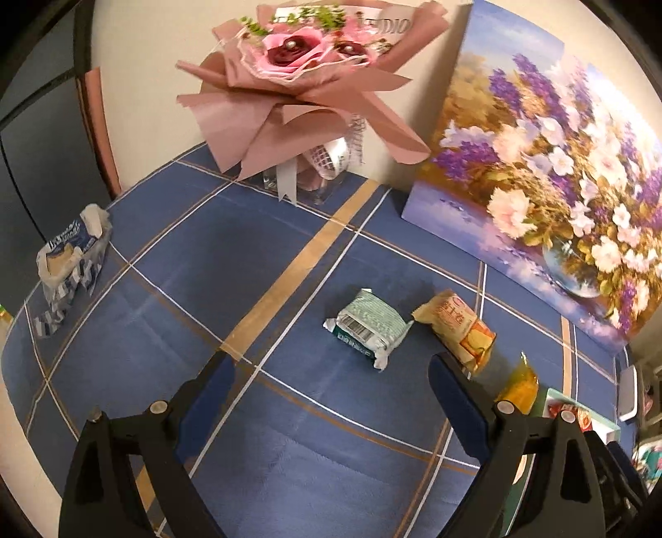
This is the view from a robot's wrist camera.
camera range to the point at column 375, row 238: 13.7 inches.
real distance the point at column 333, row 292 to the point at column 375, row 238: 4.5 inches.
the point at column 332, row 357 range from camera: 9.5 inches.
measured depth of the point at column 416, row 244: 13.9 inches.
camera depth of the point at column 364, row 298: 10.1 inches.
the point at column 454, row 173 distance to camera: 11.9 inches.
